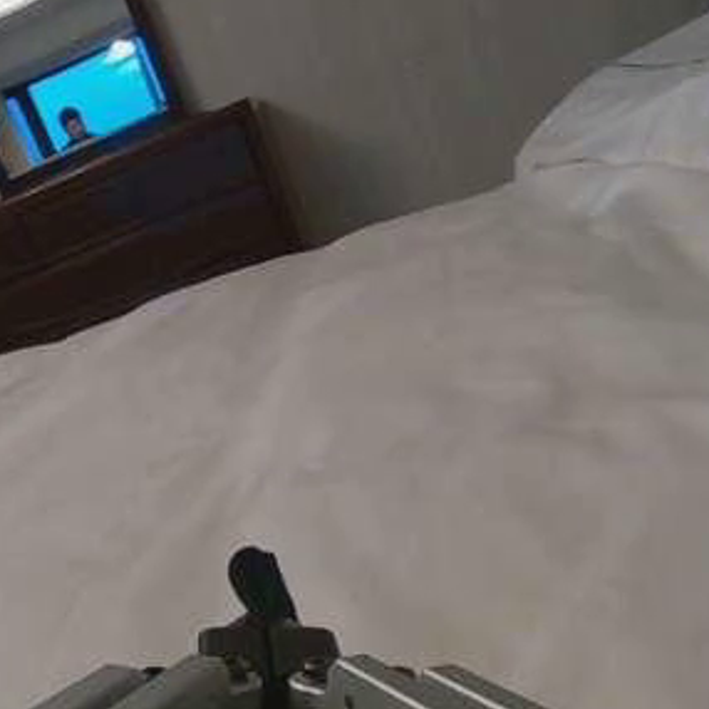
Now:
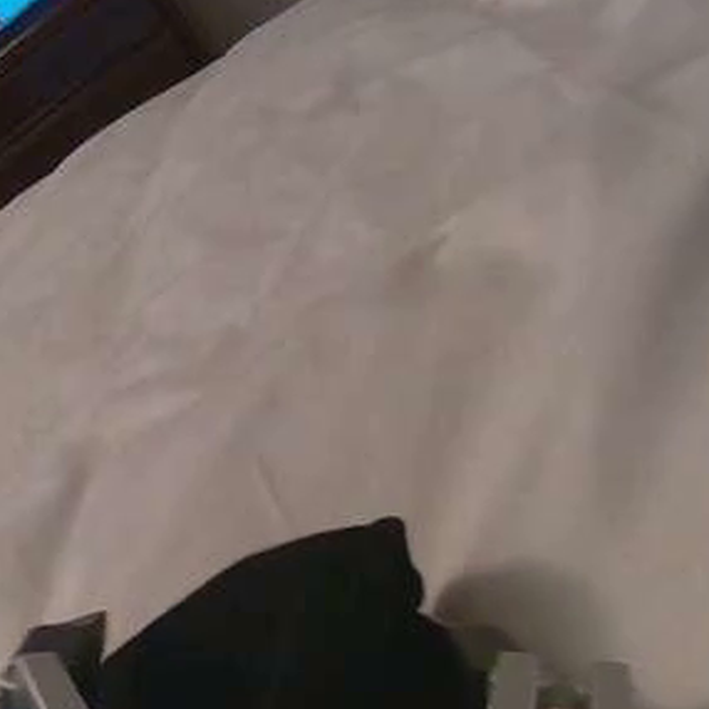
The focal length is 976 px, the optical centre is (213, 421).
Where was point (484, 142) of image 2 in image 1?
out of view
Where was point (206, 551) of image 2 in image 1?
out of view
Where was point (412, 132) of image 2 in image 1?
out of view
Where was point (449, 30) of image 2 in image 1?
out of view
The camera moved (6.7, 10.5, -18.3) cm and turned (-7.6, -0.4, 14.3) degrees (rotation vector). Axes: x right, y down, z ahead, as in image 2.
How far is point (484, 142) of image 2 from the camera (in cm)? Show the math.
Same point in image 1: out of view, so can't triangulate
Estimated depth: about 42.7 cm
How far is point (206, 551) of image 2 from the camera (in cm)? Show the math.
Same point in image 1: out of view, so can't triangulate
Estimated depth: about 28.5 cm
